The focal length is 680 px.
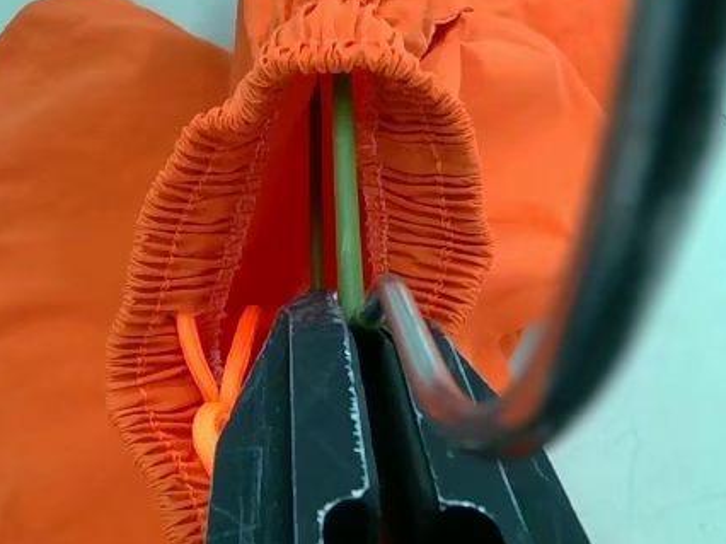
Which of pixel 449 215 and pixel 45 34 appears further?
pixel 45 34

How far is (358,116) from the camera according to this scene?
11.6cm

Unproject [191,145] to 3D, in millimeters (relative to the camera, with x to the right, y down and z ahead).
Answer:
(-29, -21, 110)

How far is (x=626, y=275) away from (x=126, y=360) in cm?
8.3

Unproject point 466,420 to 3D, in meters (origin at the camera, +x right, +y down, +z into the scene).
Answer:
(0.010, 0.015, 0.067)

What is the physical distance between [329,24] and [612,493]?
0.630 ft

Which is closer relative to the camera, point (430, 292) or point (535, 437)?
point (535, 437)

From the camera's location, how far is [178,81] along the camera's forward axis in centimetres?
26.9

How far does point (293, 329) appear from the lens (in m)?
0.080

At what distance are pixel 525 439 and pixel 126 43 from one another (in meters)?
0.257

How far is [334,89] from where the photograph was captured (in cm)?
11.5

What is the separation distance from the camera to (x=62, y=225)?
0.246m

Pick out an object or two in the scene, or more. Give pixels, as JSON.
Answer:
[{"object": "wire hanger", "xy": [345, 178]}]

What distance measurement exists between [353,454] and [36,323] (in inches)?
7.91

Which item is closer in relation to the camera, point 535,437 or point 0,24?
point 535,437

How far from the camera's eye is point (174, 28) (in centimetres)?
28.0

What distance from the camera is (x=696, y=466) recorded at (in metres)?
0.245

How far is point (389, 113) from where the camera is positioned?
11.4 centimetres
